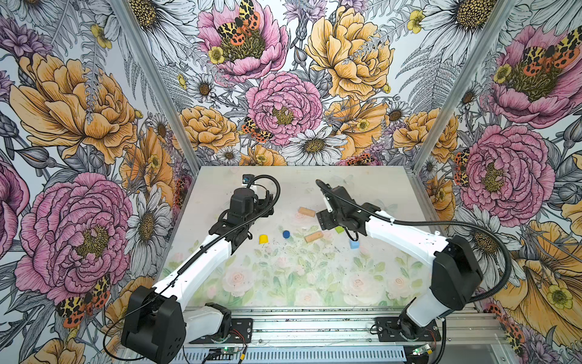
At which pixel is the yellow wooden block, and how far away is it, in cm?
(263, 238), 95.9 cm
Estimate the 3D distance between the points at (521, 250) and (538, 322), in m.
0.200
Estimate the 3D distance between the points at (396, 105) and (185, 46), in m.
0.862
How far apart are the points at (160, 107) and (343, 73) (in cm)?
75.0
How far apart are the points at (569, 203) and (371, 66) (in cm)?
71.6
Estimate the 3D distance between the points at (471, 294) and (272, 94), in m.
0.906
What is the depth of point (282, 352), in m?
0.717
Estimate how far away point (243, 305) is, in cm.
80.6
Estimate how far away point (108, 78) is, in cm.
67.9
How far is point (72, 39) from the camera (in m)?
0.569
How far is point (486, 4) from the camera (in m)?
0.746
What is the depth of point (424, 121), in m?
1.069
